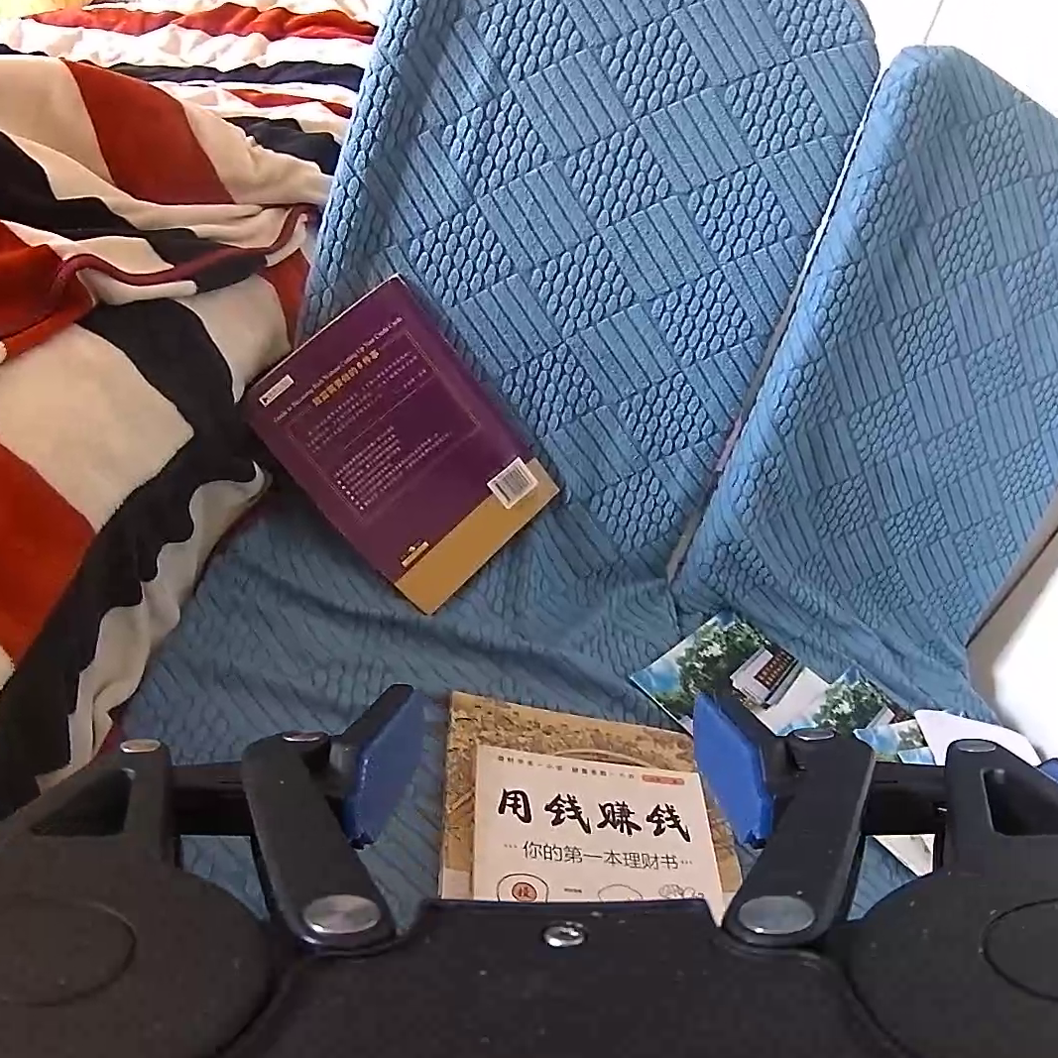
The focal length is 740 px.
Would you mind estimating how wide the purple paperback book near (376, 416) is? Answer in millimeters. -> Approx. 159 millimeters
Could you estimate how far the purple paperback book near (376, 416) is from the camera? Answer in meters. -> Approx. 0.557 meters
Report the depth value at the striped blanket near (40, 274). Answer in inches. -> Approx. 13.9 inches
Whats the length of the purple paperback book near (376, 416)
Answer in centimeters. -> Approx. 22.7 centimeters
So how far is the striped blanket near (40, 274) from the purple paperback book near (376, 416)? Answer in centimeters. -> Approx. 28.0 centimeters
